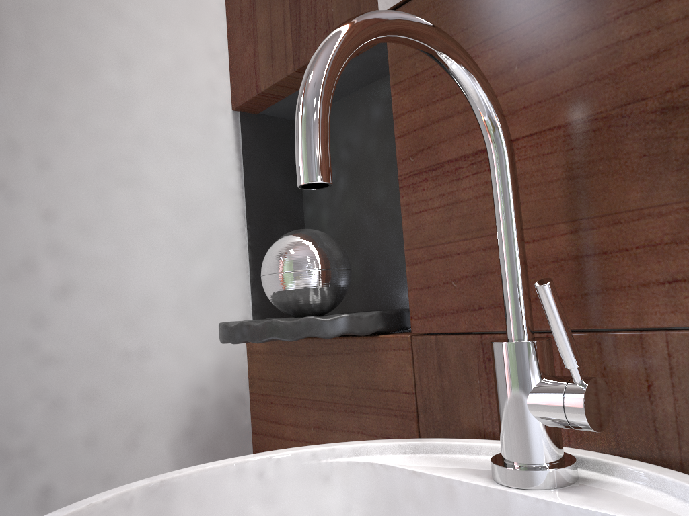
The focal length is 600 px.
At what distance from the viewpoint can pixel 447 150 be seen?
53 centimetres

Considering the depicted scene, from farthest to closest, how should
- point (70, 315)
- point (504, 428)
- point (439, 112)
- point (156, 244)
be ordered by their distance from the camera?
point (156, 244)
point (70, 315)
point (439, 112)
point (504, 428)

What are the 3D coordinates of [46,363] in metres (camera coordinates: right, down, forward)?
(-0.33, 0.12, 0.65)

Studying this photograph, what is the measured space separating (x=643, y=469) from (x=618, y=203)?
18 cm

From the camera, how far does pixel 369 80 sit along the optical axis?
77cm

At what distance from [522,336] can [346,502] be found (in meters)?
0.21

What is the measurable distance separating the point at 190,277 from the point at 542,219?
1.55ft

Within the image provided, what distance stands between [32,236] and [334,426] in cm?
39

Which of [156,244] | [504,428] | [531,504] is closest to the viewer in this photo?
[531,504]

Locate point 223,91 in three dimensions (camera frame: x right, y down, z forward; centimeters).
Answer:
(-17, -23, 83)

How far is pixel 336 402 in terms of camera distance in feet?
2.16

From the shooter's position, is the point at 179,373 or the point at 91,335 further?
the point at 179,373

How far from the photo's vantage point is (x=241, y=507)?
0.48m

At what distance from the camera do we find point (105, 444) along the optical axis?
682 millimetres

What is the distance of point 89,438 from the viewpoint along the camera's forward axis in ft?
2.20

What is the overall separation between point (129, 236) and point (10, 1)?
0.96 feet

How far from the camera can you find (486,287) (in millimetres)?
501

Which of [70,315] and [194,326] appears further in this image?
[194,326]

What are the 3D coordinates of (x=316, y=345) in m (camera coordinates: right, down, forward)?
(-0.03, 0.10, 0.69)

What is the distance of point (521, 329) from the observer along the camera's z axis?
0.41 m

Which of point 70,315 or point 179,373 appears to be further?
point 179,373

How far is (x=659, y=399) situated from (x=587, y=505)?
9cm

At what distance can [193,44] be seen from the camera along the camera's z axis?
0.81m
